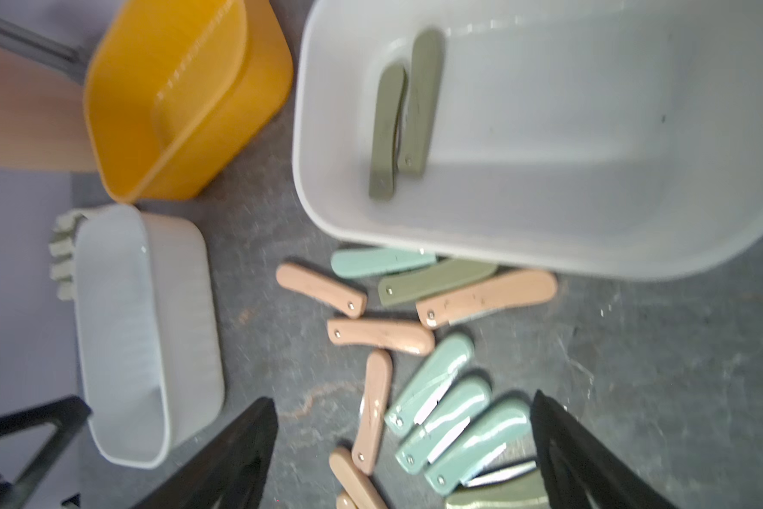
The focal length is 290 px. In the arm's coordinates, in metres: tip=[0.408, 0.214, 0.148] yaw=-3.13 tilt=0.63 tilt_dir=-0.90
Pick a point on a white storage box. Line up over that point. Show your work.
White storage box: pixel (134, 335)
Going straight down, the gripper lands at: (473, 328)
Offset right in the image ≈ -0.414 m
Offset up in the image ≈ -0.046 m
Image right, in the arm's axes = (cos(yaw), sin(yaw)) = (cos(-3.13), sin(-3.13)) = (-1.000, -0.012)
Image up, in the arm's axes = (-sin(yaw), cos(yaw)) = (0.012, -1.000)
Move = offset right · image right + offset up · image up = -0.414 · (-1.000, -0.012) + (-0.046) · (0.012, -1.000) = (0.413, 0.051) m
Goal = tip + move = (0.408, 0.214) + (0.413, 0.051) = (0.821, 0.265) m
Distance to move = √(0.413² + 0.051²) = 0.416 m
Lined up already (within 0.02 m)? 0.416 ≥ 0.02, so no
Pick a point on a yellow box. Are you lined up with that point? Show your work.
Yellow box: pixel (191, 70)
Going straight down, the gripper lands at: (473, 328)
Offset right in the image ≈ -0.324 m
Offset up in the image ≈ 0.251 m
Image right, in the arm's axes = (cos(yaw), sin(yaw)) = (cos(-3.13), sin(-3.13)) = (-1.000, -0.012)
Image up, in the arm's axes = (-sin(yaw), cos(yaw)) = (0.012, -1.000)
Move = offset right · image right + offset up · image up = -0.324 · (-1.000, -0.012) + 0.251 · (0.012, -1.000) = (0.327, -0.247) m
Goal = tip + move = (0.408, 0.214) + (0.327, -0.247) = (0.735, -0.033) m
Distance to move = √(0.327² + (-0.247)²) = 0.410 m
Lined up (within 0.02 m)? 0.410 ≥ 0.02, so no
